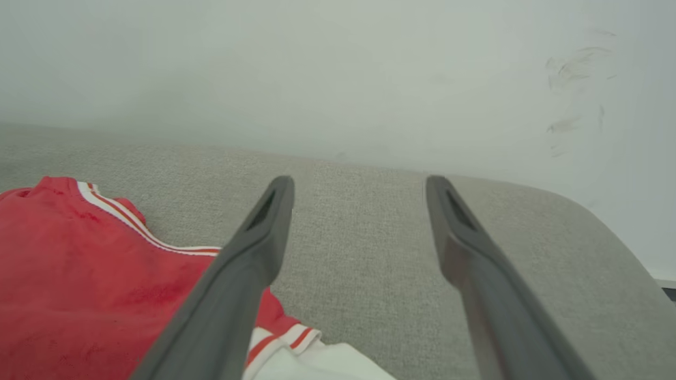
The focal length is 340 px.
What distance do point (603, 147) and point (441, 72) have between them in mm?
302

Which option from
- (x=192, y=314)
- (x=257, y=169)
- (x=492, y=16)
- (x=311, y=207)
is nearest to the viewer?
(x=192, y=314)

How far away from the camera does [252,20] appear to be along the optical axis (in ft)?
1.563

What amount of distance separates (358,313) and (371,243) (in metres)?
0.067

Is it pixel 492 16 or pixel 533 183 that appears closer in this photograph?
pixel 492 16

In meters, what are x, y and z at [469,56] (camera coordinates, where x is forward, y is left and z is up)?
(0.463, -0.192, 0.195)

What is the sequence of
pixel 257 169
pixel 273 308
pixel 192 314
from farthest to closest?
1. pixel 257 169
2. pixel 273 308
3. pixel 192 314

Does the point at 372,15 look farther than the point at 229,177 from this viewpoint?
Yes

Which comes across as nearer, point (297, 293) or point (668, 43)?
point (297, 293)

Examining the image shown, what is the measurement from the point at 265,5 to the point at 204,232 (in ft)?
1.162

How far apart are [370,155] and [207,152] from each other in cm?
28.2

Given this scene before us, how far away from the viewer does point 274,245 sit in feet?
0.287

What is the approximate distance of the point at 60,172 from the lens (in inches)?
12.97

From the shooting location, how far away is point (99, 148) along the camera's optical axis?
37.7 centimetres

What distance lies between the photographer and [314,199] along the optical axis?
32.6cm

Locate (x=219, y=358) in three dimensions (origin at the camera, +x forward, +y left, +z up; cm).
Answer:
(6.5, 2.2, -3.1)

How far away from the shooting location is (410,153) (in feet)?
1.854

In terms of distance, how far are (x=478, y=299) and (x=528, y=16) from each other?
495 mm

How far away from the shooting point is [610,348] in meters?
0.225

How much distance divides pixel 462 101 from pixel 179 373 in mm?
524

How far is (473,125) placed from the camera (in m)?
0.522

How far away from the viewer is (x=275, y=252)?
0.088 m

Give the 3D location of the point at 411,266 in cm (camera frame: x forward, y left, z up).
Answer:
(26.7, -5.9, -6.1)
